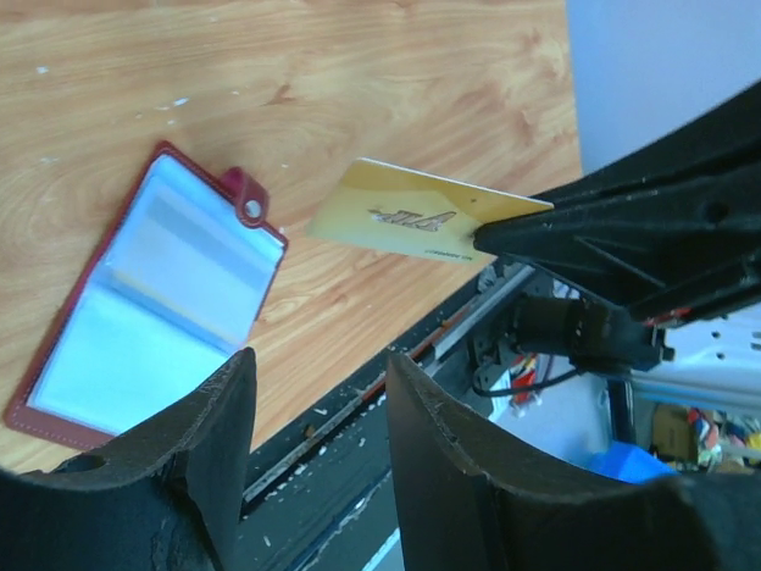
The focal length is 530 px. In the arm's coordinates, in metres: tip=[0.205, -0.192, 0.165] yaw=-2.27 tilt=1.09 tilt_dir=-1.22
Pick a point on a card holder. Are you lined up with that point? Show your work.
Card holder: at (159, 311)
Going straight down, the gripper lands at: (107, 328)
Error right in the image ≈ 0.026 m
Error up in the image ≈ 0.008 m
Image right, in the arm's axes = (cos(yaw), sin(yaw)) = (cos(-2.27), sin(-2.27)) = (-0.644, -0.765)
Image up, in the arm's axes = (-sin(yaw), cos(yaw)) = (0.765, -0.644)
Move = error right × image right + error up × image up = 0.026 × (-0.644, -0.765) + 0.008 × (0.765, -0.644) = (-0.011, -0.025) m
Goal = tip + move = (0.205, -0.192) + (-0.011, -0.025) = (0.194, -0.217) m
Length of the move = √((-0.011)² + (-0.025)²) = 0.027 m
Lined up (within 0.02 m)? 0.027 ≥ 0.02, so no
